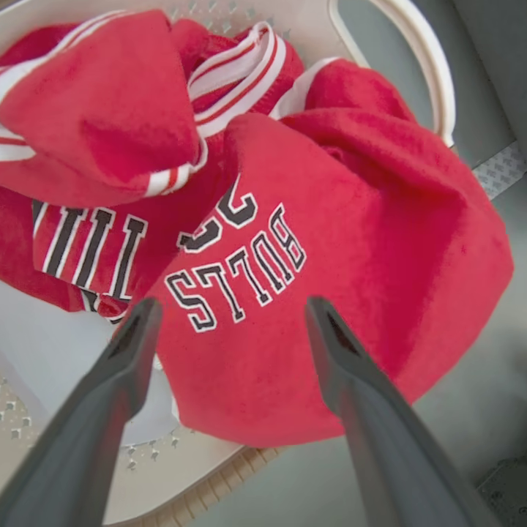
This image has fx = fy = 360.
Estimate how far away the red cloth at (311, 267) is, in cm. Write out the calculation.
Actual size ≈ 15.0 cm
Endpoints: (161, 358), (470, 172)
Size in the image = sqrt((470 - 161)^2 + (358 - 172)^2) = 361 px
Depth = focal length * actual size / size in the image = 360 * 15.0 / 361 = 15.0 cm
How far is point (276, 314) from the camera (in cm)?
13.9
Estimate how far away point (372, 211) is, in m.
0.162
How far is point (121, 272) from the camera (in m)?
0.198
